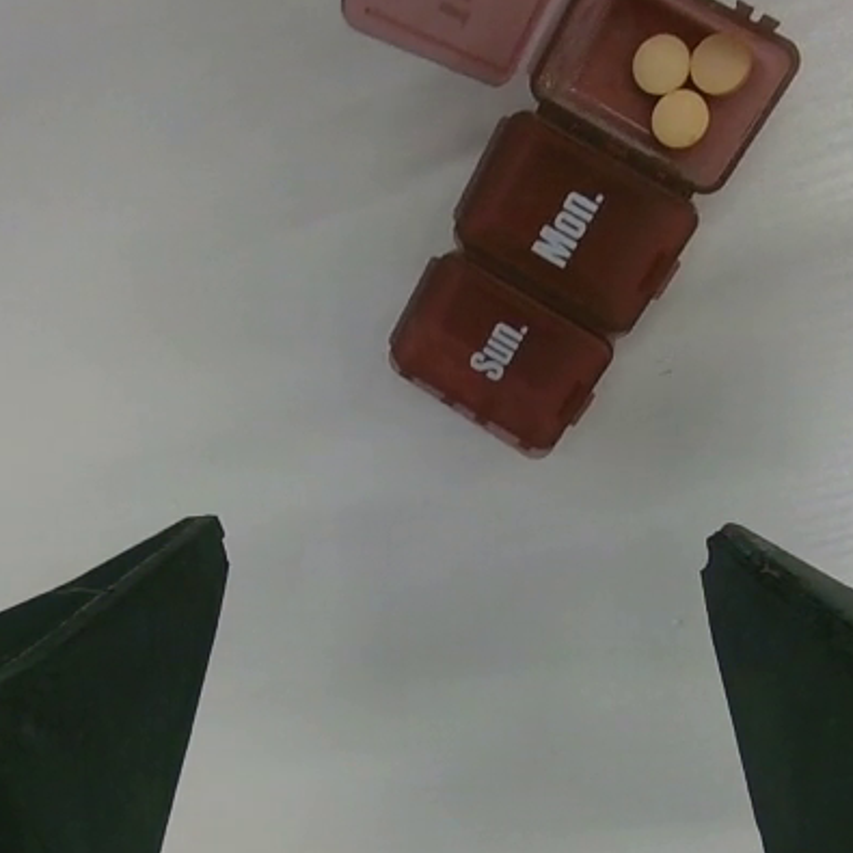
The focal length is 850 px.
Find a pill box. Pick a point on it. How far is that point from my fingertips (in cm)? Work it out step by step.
Where the fingertips would meet: pixel (459, 548), depth ≈ 14.9 cm
Pill box: pixel (482, 346), depth ≈ 16.4 cm
Ahead = object depth - fingertip depth = 16.4 - 14.9 = 1.5 cm
Right of the fingertips ≈ 0.5 cm
Down from the fingertips ≈ -3.7 cm
Total distance = √(ahead² + right² + down²) = √(1.5² + 0.5² + (-3.7)²) = 4.0 cm
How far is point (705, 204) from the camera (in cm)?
16.4
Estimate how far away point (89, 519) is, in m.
0.242
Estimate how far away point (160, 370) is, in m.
0.216
